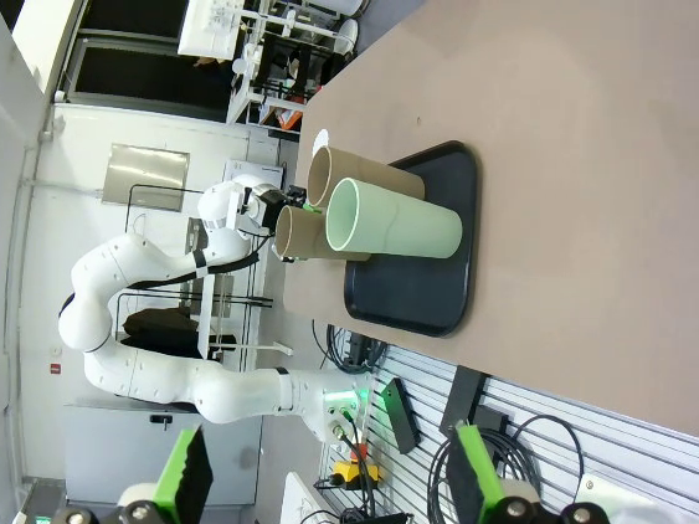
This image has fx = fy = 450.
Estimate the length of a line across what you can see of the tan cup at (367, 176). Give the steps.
Real span: about 16.3 cm
Edges: (308, 176), (419, 176)
Span in pixels = 419 - 308 = 111 px
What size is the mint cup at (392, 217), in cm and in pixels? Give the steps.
Real span: about 17.4 cm
Edges: (326, 212), (461, 224)
Span in pixels = sqrt((461 - 326)^2 + (224 - 212)^2) = 136 px
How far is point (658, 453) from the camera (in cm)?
36.9
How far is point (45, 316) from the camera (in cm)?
394.3
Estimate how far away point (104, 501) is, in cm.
394.3
